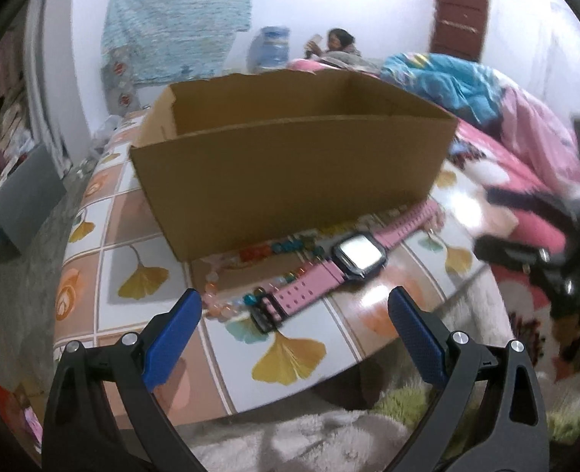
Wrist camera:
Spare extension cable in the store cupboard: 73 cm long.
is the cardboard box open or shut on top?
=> open
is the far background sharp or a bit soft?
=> a bit soft
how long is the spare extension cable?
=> The spare extension cable is 73 cm long.
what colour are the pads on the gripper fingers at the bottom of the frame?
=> The pads are blue.
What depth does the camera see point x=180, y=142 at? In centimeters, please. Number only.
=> 12.1
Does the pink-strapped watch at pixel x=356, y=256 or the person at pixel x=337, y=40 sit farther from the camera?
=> person
